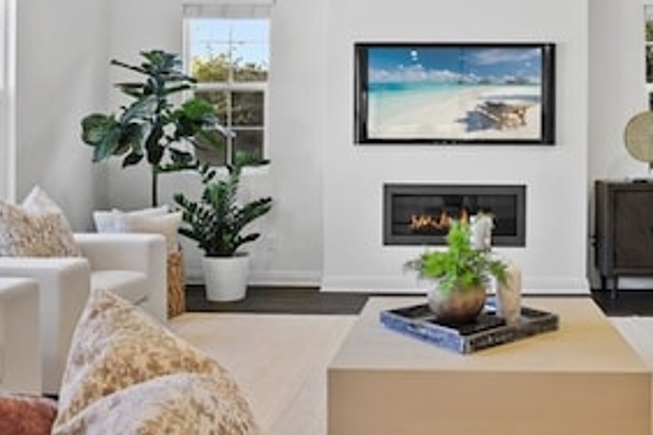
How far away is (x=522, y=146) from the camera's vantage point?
18.0 feet

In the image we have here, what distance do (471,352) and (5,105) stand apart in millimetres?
3602

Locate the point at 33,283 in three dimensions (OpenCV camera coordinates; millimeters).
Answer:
(-1108, 242, 3198)

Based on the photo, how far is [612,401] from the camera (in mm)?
2506

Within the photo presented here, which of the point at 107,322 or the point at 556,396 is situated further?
the point at 556,396

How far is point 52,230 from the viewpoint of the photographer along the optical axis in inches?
160

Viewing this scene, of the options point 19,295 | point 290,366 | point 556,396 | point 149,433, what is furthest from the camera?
point 290,366

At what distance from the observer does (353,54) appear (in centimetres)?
562

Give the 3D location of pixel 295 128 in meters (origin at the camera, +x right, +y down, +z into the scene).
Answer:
(-0.22, -0.71, 6.03)

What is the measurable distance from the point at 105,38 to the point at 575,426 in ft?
16.1

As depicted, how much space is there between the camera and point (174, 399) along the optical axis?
1.08 meters

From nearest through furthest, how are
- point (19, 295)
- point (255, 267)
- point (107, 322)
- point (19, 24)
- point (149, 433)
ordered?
point (149, 433) < point (107, 322) < point (19, 295) < point (19, 24) < point (255, 267)

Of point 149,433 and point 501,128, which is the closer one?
point 149,433

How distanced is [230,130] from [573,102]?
8.72ft

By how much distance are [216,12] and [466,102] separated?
82.1 inches

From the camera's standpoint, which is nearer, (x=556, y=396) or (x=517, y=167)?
(x=556, y=396)

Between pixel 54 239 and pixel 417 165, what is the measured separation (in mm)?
2614

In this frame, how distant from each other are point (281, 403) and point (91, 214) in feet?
10.3

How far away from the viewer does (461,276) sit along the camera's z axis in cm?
286

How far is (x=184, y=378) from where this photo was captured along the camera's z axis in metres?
1.15

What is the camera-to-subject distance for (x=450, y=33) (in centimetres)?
549

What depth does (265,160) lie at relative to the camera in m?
5.78

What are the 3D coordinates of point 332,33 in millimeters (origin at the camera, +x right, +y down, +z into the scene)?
(56, -1371, 5635)
